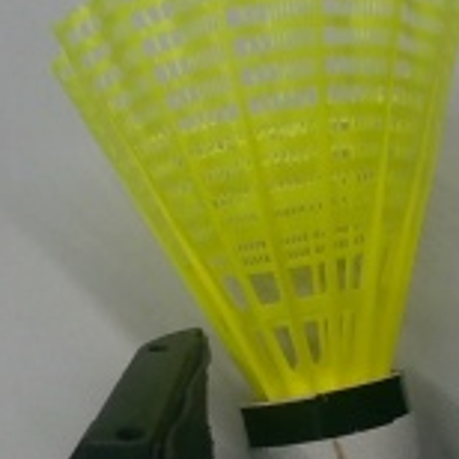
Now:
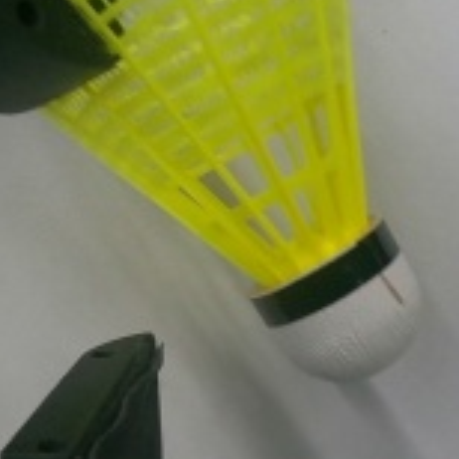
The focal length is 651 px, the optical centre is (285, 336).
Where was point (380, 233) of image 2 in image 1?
moved
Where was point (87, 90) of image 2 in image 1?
moved
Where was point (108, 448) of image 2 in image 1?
on the gripper
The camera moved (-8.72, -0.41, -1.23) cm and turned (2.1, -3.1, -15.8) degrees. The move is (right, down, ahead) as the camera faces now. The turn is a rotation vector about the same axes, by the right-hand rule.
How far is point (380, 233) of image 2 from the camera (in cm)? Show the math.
Same point in image 1: it moved, so can't triangulate
Depth by eye ≈ 10.2 cm
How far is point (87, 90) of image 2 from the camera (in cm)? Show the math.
Same point in image 1: it moved, so can't triangulate
Depth by eye ≈ 8.8 cm
